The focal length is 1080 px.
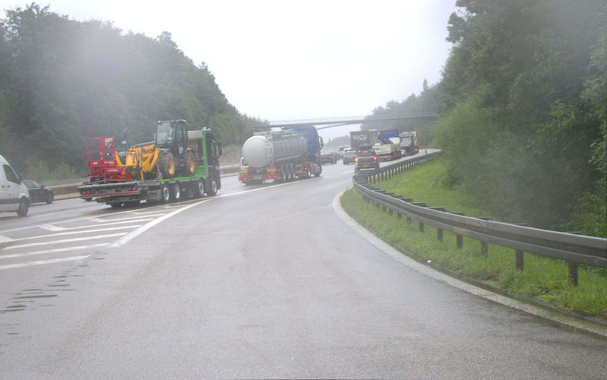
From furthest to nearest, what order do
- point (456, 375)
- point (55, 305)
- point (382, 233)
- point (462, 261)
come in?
1. point (382, 233)
2. point (462, 261)
3. point (55, 305)
4. point (456, 375)

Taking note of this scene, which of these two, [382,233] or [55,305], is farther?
[382,233]

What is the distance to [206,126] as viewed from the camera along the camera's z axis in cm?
5099

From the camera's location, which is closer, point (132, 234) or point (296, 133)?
point (132, 234)

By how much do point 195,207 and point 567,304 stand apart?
27674 mm

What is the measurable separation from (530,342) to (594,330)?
1242mm

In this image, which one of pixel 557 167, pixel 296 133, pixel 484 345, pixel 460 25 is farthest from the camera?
pixel 296 133

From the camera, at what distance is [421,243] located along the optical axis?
63.8ft

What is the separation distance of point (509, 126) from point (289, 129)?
33861 millimetres

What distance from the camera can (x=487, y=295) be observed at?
13.0 metres

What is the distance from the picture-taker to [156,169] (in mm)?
45993

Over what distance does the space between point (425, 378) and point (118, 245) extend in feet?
49.9

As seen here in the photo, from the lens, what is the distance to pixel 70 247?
72.4 feet

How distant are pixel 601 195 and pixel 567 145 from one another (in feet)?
8.41

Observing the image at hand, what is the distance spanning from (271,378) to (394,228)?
51.5ft

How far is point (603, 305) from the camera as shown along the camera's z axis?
421 inches

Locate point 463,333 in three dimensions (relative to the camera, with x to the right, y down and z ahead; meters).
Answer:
(1.49, 1.34, 9.96)

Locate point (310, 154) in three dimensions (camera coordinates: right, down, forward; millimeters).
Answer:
(592, -2141, 73083)

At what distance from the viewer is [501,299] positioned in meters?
12.5

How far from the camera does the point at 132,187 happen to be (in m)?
42.9

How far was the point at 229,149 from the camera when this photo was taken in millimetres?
53127

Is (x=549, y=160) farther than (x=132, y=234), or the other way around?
(x=549, y=160)

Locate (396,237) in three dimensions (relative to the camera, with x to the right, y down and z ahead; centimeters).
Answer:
(198, 105, 2257)
